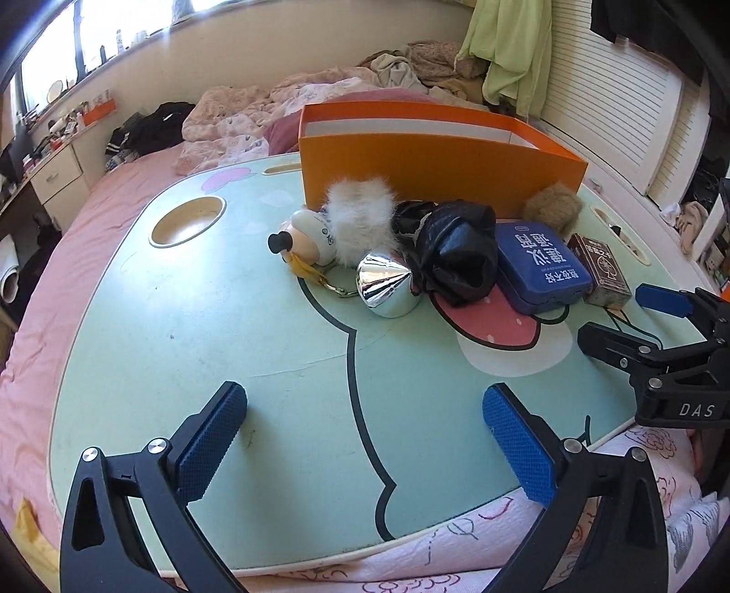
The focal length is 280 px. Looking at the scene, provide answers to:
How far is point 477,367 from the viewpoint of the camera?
125 mm

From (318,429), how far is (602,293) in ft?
0.625

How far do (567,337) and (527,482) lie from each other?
4.11 inches

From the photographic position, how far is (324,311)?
147 millimetres

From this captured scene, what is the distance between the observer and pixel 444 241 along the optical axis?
12.8 cm

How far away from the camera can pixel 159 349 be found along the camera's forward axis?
13.2cm

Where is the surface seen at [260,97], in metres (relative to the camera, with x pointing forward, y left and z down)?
(0.861, 0.415, -0.853)

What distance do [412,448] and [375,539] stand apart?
0.137ft

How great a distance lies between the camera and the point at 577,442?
0.058 m

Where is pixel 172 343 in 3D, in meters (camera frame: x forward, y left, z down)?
(0.135, 0.109, 0.021)

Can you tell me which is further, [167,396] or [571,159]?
[571,159]

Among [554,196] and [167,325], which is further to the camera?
[554,196]

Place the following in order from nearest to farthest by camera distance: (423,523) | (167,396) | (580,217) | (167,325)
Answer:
(423,523) → (167,396) → (167,325) → (580,217)

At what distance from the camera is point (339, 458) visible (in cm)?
10.2

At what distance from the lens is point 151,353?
130 millimetres

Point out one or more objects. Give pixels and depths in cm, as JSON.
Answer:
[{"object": "clustered white pom-pom", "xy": [361, 219], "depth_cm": 14.1}]

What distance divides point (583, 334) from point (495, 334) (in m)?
0.058

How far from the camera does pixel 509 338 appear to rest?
13.4 centimetres
